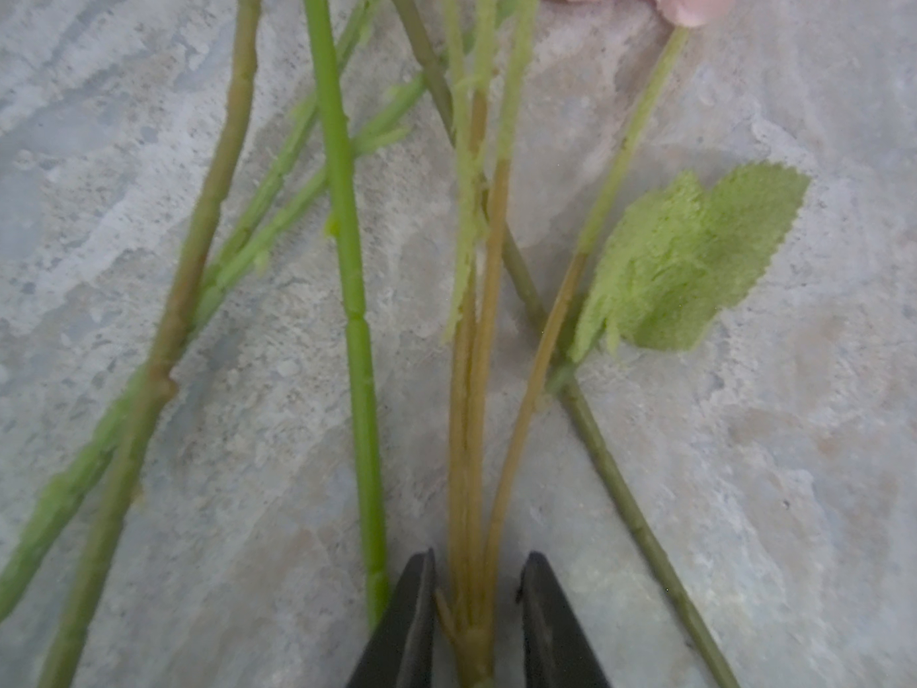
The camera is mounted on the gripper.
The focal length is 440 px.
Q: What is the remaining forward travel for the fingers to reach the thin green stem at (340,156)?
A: 1.7 in
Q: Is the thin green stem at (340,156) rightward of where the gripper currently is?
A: nope
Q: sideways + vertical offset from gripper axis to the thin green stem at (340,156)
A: left 1.1 in and up 2.9 in
